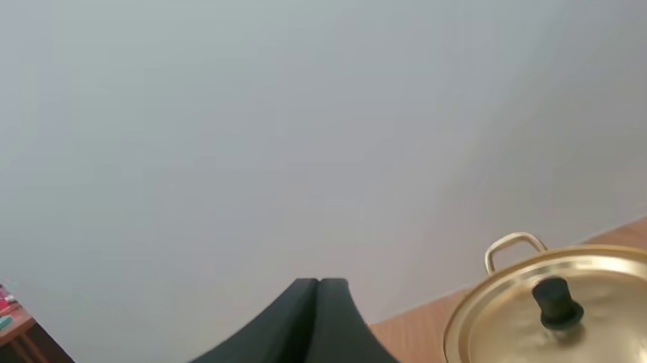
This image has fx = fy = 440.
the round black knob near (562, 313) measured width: 2.1 centimetres.
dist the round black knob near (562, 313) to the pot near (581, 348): 2.5 centimetres.
